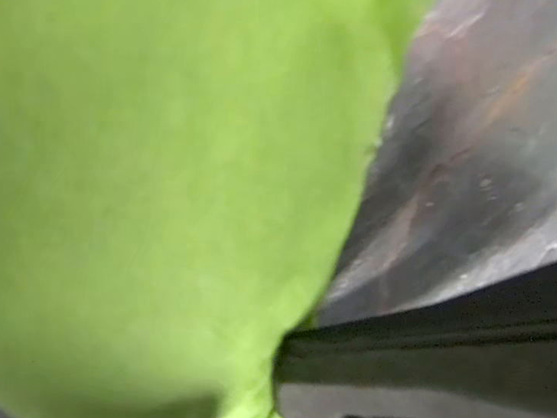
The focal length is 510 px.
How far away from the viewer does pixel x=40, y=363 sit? Its depth is about 8.2 cm.
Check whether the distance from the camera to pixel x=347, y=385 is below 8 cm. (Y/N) N
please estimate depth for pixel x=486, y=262 Approximately 17.6 cm.
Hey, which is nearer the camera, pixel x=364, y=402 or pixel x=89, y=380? Looks like pixel x=89, y=380.
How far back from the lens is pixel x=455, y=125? I'd estimate 13.1 cm.
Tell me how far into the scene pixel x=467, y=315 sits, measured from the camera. That's 10.8 cm.
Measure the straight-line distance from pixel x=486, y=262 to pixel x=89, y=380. My estimate is 13.3 cm.
